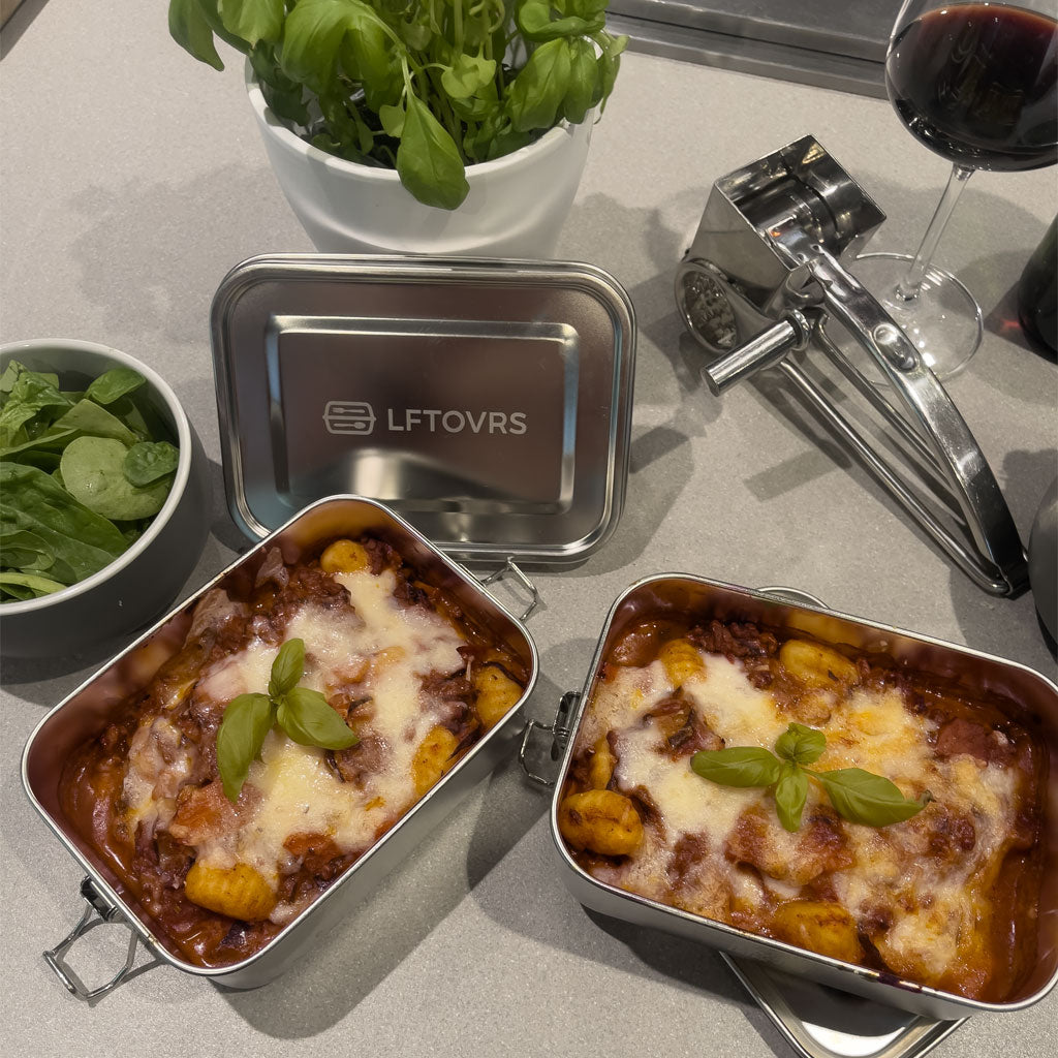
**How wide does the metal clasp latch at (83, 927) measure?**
That'd be about 28 mm.

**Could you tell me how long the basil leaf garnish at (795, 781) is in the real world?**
Best guess, 83 mm.

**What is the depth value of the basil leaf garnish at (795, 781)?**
Approximately 546 mm.

